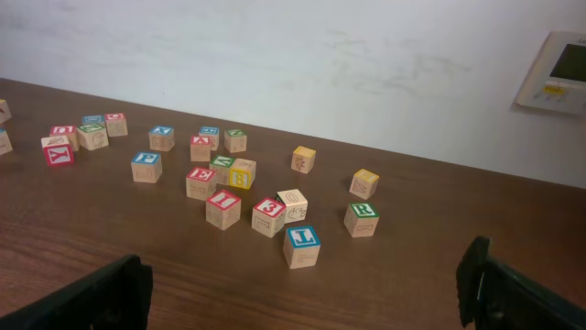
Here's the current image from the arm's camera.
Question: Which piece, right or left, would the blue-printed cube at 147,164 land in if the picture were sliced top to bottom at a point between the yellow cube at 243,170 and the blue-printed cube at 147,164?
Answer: left

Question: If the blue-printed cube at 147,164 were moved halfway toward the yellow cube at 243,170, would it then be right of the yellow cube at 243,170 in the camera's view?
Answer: no

